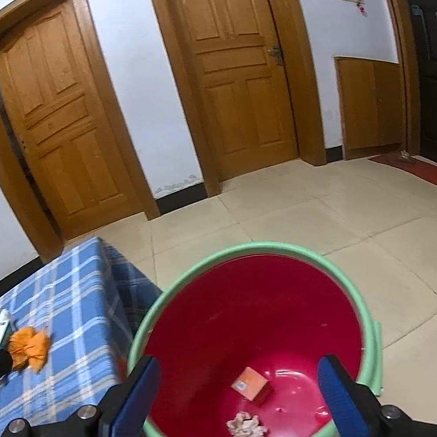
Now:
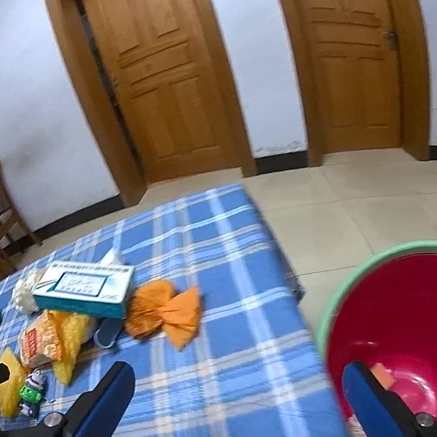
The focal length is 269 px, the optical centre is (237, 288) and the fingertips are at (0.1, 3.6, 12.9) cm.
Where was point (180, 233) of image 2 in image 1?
[49, 288]
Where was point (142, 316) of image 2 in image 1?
[15, 354]
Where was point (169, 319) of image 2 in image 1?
[29, 353]
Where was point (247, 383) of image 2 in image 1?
[68, 388]
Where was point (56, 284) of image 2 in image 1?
out of view
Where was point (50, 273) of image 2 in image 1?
out of view
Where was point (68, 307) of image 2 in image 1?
out of view
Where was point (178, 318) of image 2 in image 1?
[33, 351]
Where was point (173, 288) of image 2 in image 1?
[33, 331]
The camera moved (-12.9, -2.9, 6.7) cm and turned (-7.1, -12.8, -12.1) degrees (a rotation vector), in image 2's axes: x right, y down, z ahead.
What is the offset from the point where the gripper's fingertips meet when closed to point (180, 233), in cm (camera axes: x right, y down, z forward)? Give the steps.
In image 1: (49, 288)
Lens distortion: too large to triangulate
Depth ≈ 32.7 cm
Right of the camera ≈ -7.2 cm
Down from the camera ≈ -7.0 cm
Offset = (right, down, depth) - fingertips = (-7.2, -7.0, 32.7) - (0.1, 3.6, 12.9) = (-7.3, -10.6, 19.8) cm
Between the fingers? no
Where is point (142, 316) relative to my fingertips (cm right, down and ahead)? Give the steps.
In image 1: (15, 354)
Lens distortion: too large to triangulate
Depth ≈ 21.6 cm
Right of the camera ≈ -8.0 cm
Down from the camera ≈ 2.3 cm
Offset = (right, down, depth) - fingertips = (-8.0, 2.3, 21.6) - (0.1, 3.6, 12.9) = (-8.1, -1.3, 8.7) cm
Between the fingers? no
